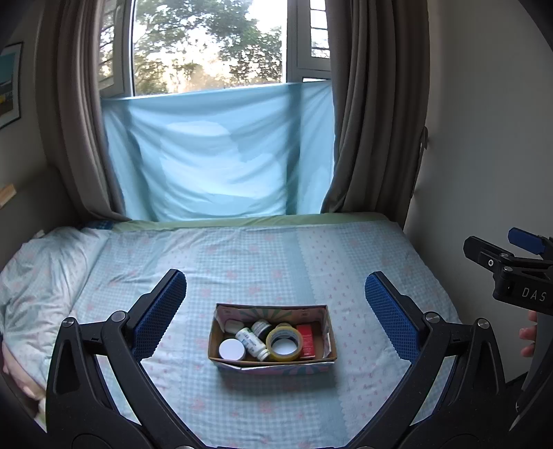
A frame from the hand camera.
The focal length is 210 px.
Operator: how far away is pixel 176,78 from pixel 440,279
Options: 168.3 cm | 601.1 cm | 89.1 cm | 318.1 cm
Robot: 168.3 cm
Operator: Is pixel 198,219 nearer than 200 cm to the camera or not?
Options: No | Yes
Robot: Yes
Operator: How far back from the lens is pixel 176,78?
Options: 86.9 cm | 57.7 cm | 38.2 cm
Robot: 86.9 cm
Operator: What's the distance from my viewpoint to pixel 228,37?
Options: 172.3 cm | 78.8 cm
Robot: 78.8 cm
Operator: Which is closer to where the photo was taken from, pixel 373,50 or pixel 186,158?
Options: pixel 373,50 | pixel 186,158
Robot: pixel 373,50
